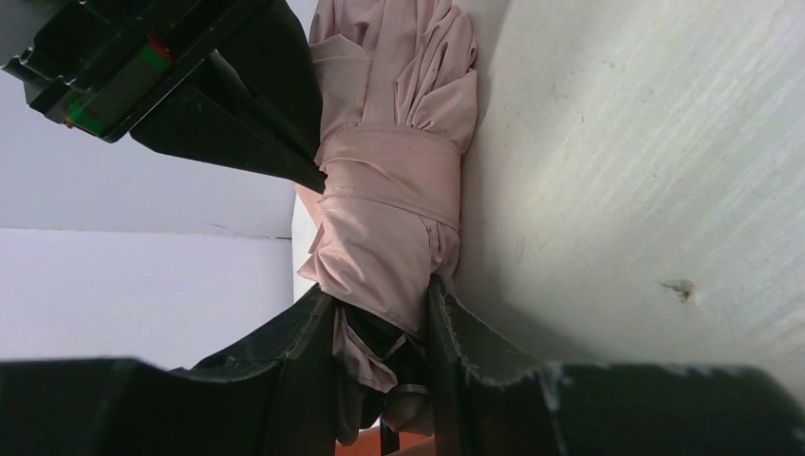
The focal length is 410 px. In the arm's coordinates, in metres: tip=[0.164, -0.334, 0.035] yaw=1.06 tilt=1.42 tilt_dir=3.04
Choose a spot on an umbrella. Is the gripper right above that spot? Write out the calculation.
Umbrella: pixel (392, 47)
Spot straight below the gripper: (386, 279)
Gap right in the picture ≈ 0.026 m
Gap up in the picture ≈ 0.079 m
Picture right, in the arm's axes = (cos(yaw), sin(yaw)) = (cos(1.06), sin(1.06)) = (0.489, 0.872)
Picture up, in the arm's axes = (-sin(yaw), cos(yaw)) = (-0.872, 0.489)
Move = gap right · picture right + gap up · picture up = 0.026 · (0.489, 0.872) + 0.079 · (-0.872, 0.489) = (-0.056, 0.061) m
New position = tip + move = (0.164, -0.334) + (-0.056, 0.061) = (0.108, -0.273) m
Distance to move = √((-0.056)² + 0.061²) = 0.083 m
Lined up (within 0.02 m)? 0.083 ≥ 0.02, so no
